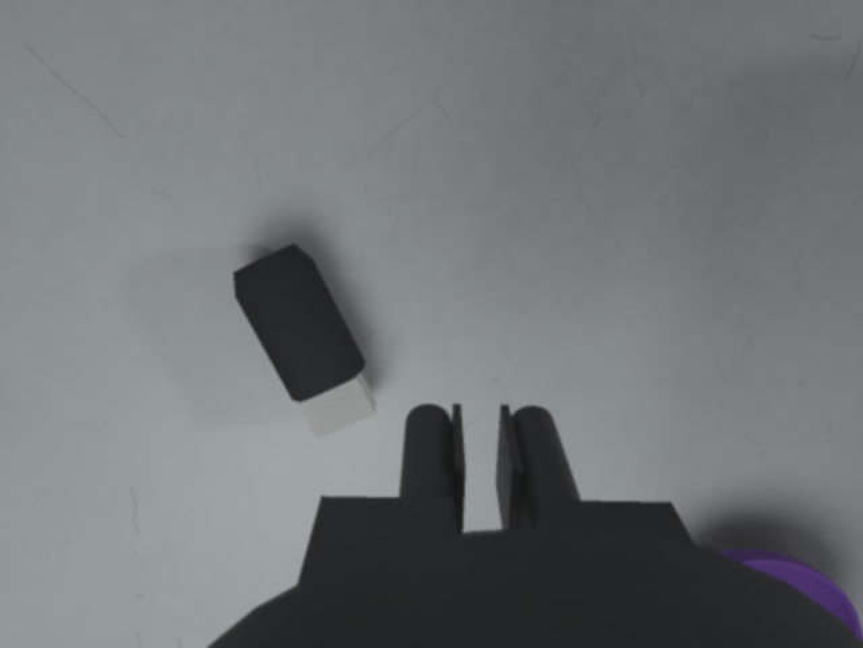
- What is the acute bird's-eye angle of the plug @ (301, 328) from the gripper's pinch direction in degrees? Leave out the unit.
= 64
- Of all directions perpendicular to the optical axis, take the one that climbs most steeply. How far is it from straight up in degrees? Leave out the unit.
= 75
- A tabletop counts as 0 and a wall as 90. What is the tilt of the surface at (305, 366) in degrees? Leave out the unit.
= 0
